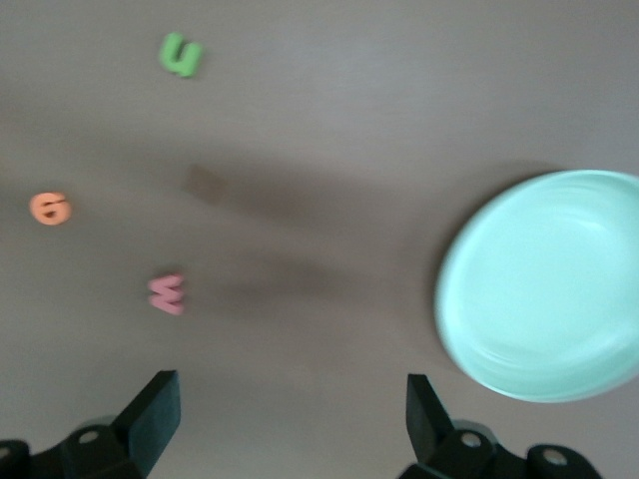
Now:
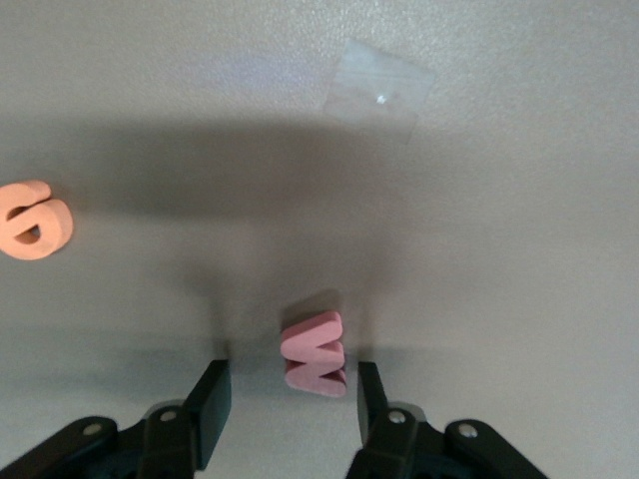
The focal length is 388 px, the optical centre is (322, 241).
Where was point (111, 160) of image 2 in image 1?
[92, 189]
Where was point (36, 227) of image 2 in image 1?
[54, 212]
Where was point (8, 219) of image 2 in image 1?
[41, 205]
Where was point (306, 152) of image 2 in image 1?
[173, 201]
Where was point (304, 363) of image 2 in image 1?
[160, 294]
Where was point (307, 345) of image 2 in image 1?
[162, 285]
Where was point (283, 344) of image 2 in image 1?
[151, 283]
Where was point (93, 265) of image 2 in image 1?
[74, 232]
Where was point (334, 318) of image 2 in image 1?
[176, 275]
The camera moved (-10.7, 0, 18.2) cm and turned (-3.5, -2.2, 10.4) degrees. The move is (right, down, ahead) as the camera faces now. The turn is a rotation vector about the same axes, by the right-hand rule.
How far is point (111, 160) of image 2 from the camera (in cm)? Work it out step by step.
In image 1: (92, 189)
Lens distortion: small
With the camera's turn undone = (92, 189) rotated by (3.5, 2.2, -10.4) degrees = (103, 207)
Parallax in y = 207 - 160 = 47 px
Pixels from centre = 207 - 241 = -34 px
Depth = (focal length * move down - pixels from centre * move ahead) / parallax = (388 * 0 - (-34) * 18.2) / 47 = (0 - (-618.8)) / 47 = 618.8 / 47 = 13.2 cm
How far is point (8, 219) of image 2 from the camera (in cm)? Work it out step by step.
In image 1: (41, 205)
Lens distortion: small
With the camera's turn undone = (41, 205) rotated by (3.5, 2.2, -10.4) degrees = (58, 231)
Parallax in x = 58 - 8 = 50 px
Pixels from centre = 58 - 322 = -264 px
Depth = (focal length * move right - pixels from centre * move ahead) / parallax = (388 * (-10.7) - (-264) * 18.2) / 50 = (-4151.6 - (-4804.8)) / 50 = 653.2 / 50 = 13.1 cm
